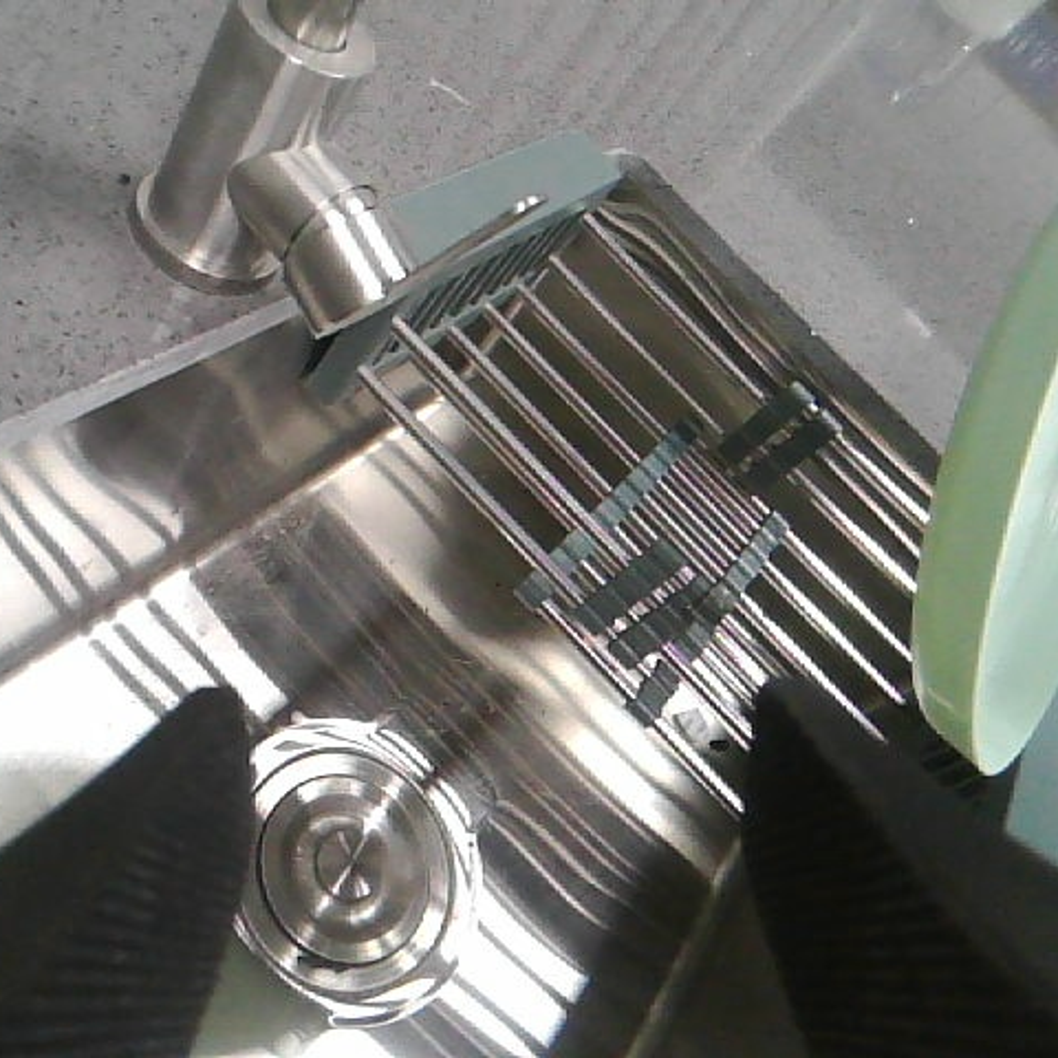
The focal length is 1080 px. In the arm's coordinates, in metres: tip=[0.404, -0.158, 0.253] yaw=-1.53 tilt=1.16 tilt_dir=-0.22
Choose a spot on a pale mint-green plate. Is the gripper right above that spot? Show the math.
Pale mint-green plate: pixel (999, 486)
Going straight down, the gripper lands: below the image
Gap right in the image ≈ 0.136 m
Gap up in the image ≈ 0.108 m
Image right, in the arm's axes = (cos(yaw), sin(yaw)) = (cos(-1.53), sin(-1.53)) = (0.041, -0.999)
Image up, in the arm's axes = (-sin(yaw), cos(yaw)) = (0.999, 0.041)
Move = gap right × image right + gap up × image up = 0.136 × (0.041, -0.999) + 0.108 × (0.999, 0.041) = (0.113, -0.131) m
New position = tip + move = (0.404, -0.158) + (0.113, -0.131) = (0.517, -0.289) m
Length of the move = √(0.113² + (-0.131)²) = 0.173 m
Lined up (within 0.02 m)? 0.173 ≥ 0.02, so no
